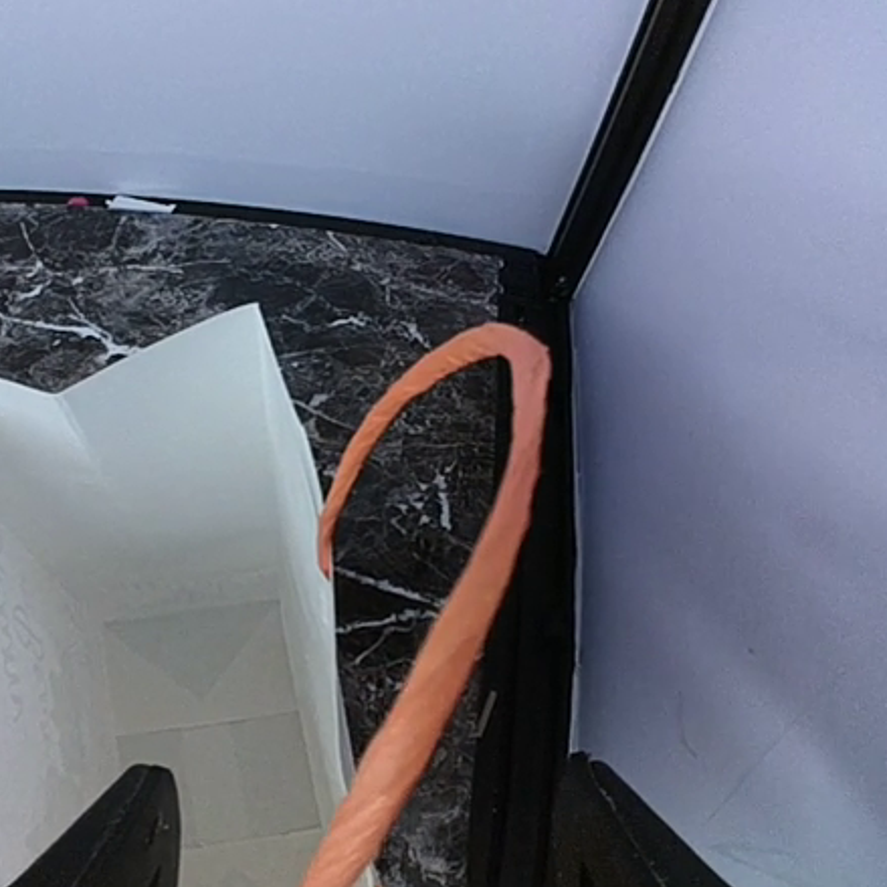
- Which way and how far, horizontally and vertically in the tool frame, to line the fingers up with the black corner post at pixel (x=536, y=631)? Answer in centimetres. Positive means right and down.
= +10.8, +19.9
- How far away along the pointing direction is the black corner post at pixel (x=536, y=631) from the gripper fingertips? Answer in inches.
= 10.6
